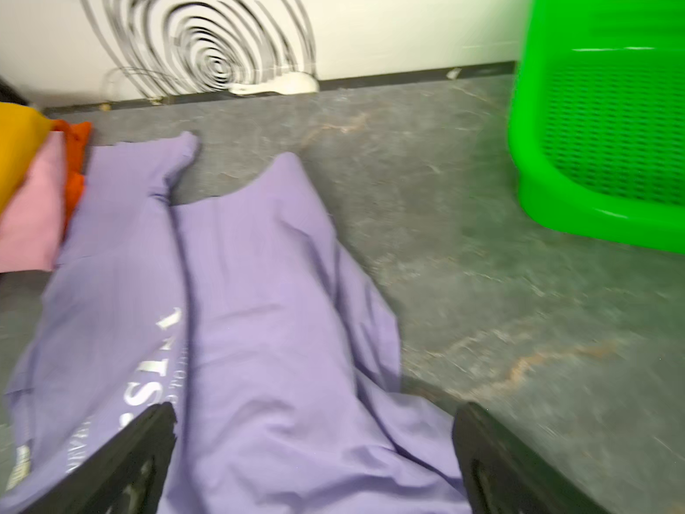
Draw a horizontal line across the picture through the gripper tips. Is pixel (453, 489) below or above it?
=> below
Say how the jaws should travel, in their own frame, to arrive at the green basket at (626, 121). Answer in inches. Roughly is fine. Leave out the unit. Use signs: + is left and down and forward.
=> -11, -3, 9
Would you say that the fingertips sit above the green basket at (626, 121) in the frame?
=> no
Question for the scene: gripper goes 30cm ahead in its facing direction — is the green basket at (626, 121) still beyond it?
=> no
